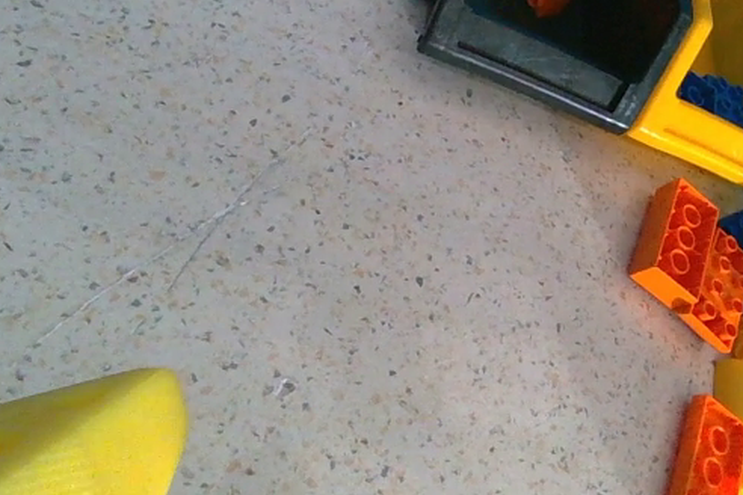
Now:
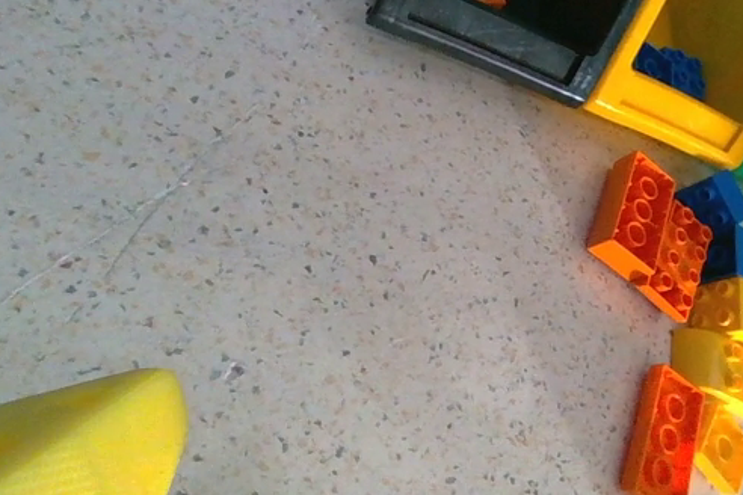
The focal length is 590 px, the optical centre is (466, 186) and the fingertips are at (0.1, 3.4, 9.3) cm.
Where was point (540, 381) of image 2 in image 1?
[581, 408]
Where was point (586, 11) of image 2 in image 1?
[631, 40]
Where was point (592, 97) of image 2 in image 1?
[636, 124]
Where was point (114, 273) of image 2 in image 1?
[175, 289]
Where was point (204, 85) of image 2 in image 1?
[262, 109]
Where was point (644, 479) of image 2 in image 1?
out of view
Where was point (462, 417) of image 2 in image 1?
[505, 441]
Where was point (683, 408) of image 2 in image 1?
[727, 440]
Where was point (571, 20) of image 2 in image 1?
[616, 48]
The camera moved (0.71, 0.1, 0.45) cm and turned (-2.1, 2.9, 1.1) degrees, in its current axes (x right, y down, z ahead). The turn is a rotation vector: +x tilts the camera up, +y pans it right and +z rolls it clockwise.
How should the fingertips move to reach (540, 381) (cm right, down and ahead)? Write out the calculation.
Match in image 1: (581, 408)
Lens distortion: small, but the point shifts too little to triangulate reliably
Estimated depth ≈ 26.8 cm
Right of the camera = (x - centre x) · depth / focal length = (540 - 466) · 26.8 / 590 = 3.4 cm
Down from the camera = (y - centre y) · depth / focal length = (381 - 186) · 26.8 / 590 = 8.9 cm
Offset = (right, down, depth) - fingertips = (3.4, 8.9, 26.8) - (0.1, 3.4, 9.3) = (3.3, 5.5, 17.5) cm
Between the fingers? no
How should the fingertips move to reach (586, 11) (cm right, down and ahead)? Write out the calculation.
Match in image 1: (631, 40)
Lens distortion: small
Corrected for the turn = (631, 40) rotated by (2.1, -2.9, -1.1) degrees = (598, 16)
Shift in x = 598 - 586 = 12 px
Pixels from centre = 598 - 466 = 132 px
Depth = (focal length · move right - pixels from centre · move ahead) / shift = (590 · 0.71 - 132 · 0.45) / 12 = (418.9 - 59.4) / 12 = 359.5 / 12 = 30.0 cm
Right of the camera = (x - centre x) · depth / focal length = (586 - 466) · 30.0 / 590 = 6.1 cm
Down from the camera = (y - centre y) · depth / focal length = (11 - 186) · 30.0 / 590 = -8.9 cm
Offset = (right, down, depth) - fingertips = (6.1, -8.9, 30.0) - (0.1, 3.4, 9.3) = (6.0, -12.3, 20.7) cm
Between the fingers? no
